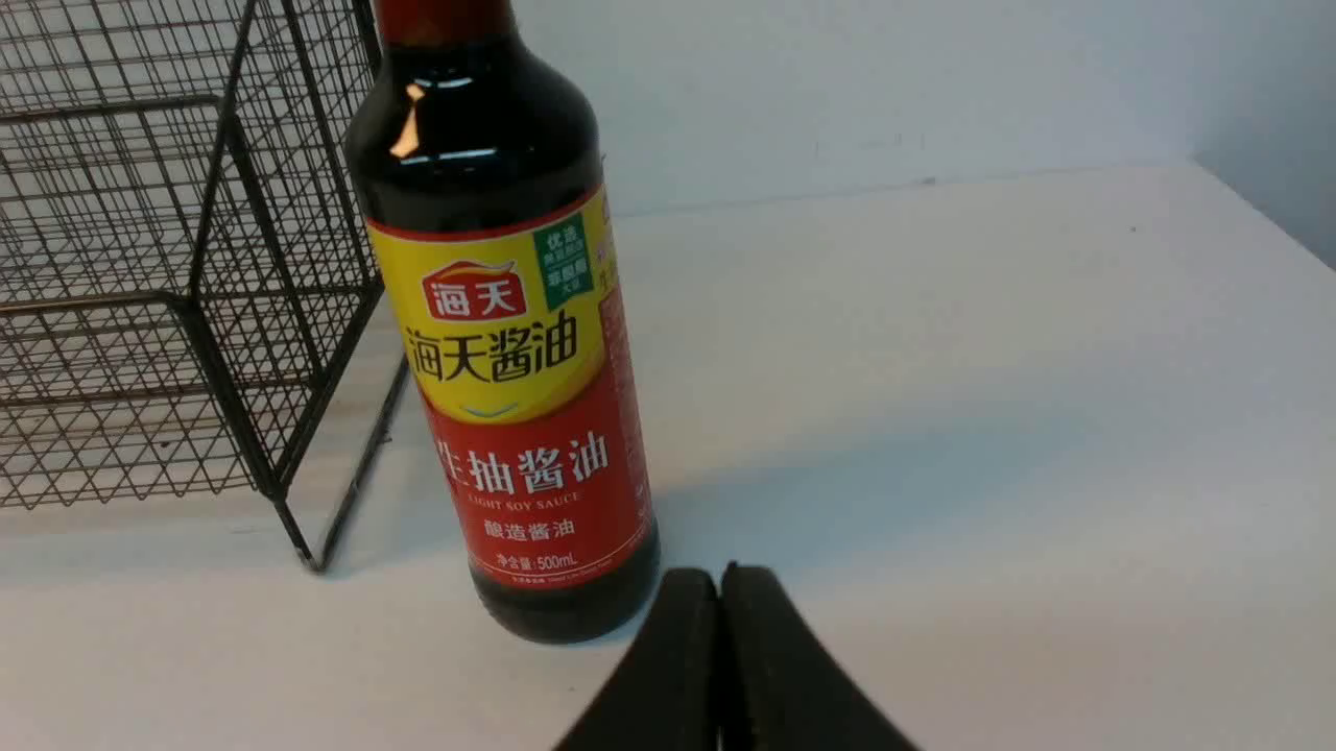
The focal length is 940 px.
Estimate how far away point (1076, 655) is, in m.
0.302
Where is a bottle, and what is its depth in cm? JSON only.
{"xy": [475, 163], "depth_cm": 20.9}
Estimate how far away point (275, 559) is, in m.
0.371
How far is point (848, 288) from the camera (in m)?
0.496
